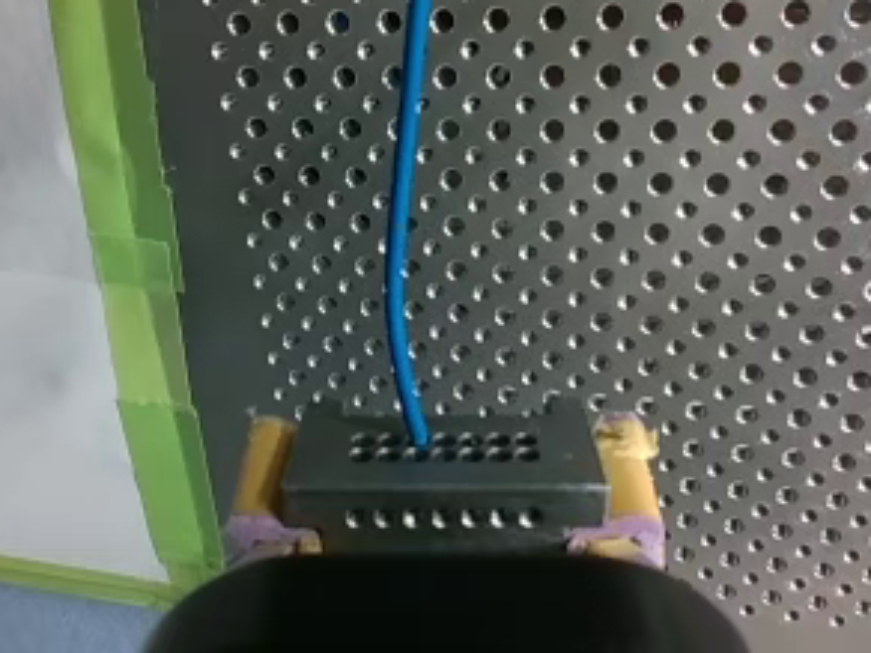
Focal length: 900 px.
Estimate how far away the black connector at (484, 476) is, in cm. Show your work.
True size ≈ 3.9 cm
Endpoints: (283, 484), (599, 472)
Size in the image = √((599 - 283)² + (484 - 472)²) = 316 px
Distance = focal length × true size / size in the image = 900 × 3.9 / 316 = 11.1 cm
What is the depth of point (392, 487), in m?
0.108
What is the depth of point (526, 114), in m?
0.332
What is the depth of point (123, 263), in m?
0.409
